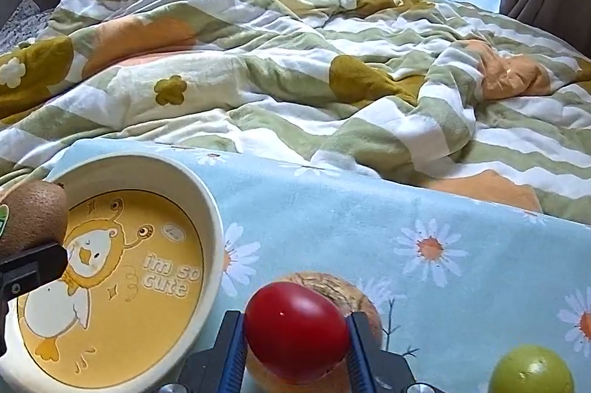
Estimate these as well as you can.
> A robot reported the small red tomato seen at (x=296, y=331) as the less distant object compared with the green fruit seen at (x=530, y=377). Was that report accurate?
Yes
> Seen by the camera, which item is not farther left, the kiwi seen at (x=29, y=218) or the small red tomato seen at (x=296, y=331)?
The small red tomato
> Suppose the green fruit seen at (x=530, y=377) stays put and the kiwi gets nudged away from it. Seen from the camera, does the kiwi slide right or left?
Left
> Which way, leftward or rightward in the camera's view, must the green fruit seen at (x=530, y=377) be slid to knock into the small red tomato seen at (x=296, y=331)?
Leftward
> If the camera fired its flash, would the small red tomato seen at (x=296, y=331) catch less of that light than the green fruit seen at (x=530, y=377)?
No
